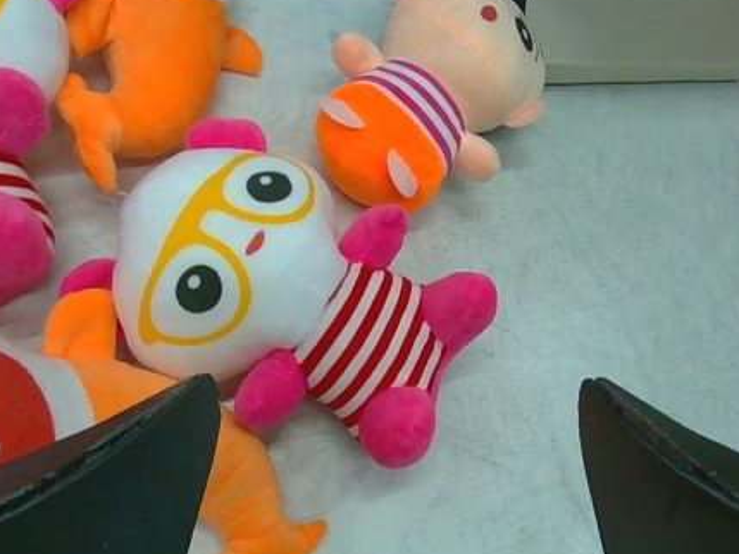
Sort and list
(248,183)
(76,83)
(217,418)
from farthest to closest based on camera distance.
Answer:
(76,83) > (248,183) > (217,418)

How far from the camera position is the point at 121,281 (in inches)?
12.71

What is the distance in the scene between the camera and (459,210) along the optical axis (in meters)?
0.455

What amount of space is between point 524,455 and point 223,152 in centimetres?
24.2

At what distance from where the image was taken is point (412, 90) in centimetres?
39.1

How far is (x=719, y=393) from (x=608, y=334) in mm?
93

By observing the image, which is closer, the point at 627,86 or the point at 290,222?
the point at 290,222

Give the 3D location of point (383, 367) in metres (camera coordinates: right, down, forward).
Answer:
(0.007, 0.045, 0.336)

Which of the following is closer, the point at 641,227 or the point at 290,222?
the point at 290,222

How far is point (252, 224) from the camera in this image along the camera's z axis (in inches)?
12.43

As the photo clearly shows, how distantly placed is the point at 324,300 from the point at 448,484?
137 millimetres

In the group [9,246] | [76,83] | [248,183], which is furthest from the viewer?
[76,83]

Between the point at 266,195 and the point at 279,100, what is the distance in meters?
0.148

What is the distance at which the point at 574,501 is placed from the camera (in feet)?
1.292

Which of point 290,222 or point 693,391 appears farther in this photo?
point 693,391

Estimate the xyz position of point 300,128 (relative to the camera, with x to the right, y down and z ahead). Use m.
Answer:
(-0.044, -0.096, 0.448)

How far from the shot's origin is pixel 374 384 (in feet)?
1.100

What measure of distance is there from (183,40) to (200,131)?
0.200 feet

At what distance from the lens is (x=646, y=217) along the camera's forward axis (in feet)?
1.635

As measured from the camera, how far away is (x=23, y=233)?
29.4 cm

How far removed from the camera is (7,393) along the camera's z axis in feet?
0.869

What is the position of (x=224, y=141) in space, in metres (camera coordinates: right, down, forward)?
(-0.074, -0.070, 0.363)

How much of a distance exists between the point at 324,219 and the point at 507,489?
0.622ft
